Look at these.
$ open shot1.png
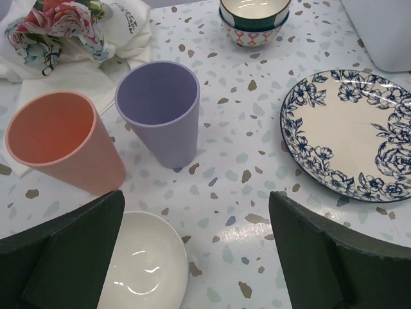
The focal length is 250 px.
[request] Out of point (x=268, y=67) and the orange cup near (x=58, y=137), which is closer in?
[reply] orange cup near (x=58, y=137)
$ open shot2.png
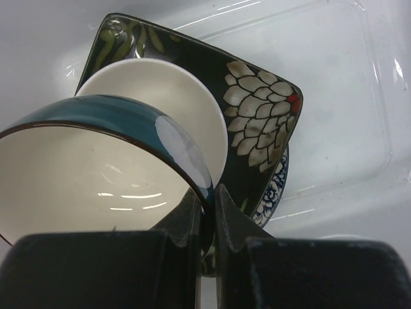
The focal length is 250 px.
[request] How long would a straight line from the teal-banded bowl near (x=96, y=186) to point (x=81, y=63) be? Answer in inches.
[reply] 7.3
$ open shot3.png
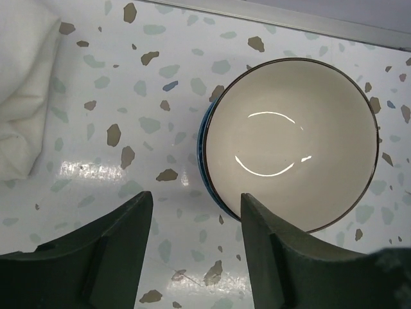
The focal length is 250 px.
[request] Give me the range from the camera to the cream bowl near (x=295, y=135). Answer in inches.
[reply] 7.6
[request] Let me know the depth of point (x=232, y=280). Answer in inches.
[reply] 9.1
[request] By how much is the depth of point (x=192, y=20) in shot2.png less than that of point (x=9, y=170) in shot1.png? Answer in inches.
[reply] 3.6
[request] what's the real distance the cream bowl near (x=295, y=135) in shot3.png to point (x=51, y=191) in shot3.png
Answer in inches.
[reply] 8.2
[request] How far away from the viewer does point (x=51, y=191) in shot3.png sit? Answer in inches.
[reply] 8.4
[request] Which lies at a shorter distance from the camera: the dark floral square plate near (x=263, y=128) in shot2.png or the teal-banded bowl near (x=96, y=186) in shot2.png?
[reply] teal-banded bowl
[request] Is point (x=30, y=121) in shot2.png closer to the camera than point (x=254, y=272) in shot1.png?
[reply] Yes
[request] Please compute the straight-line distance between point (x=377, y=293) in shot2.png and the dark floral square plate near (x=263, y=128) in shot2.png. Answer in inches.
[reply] 8.0
